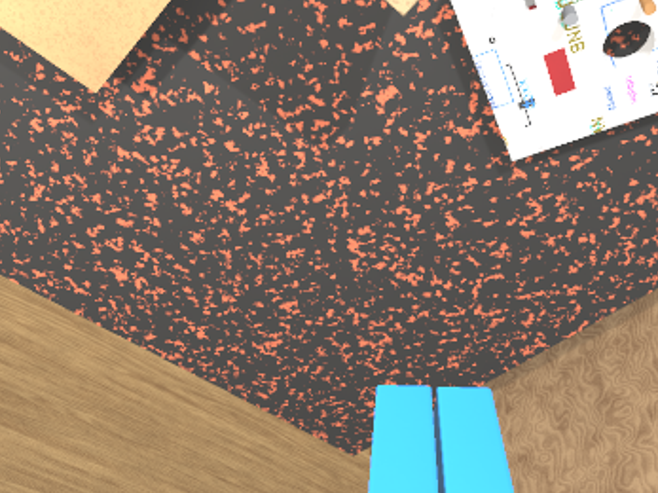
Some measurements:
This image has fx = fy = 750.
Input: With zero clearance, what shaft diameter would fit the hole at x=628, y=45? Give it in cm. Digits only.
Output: 3
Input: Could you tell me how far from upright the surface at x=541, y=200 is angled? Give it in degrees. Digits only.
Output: 90
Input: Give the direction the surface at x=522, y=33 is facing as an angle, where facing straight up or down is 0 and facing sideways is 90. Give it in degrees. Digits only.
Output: 0
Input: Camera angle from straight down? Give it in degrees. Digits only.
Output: 43
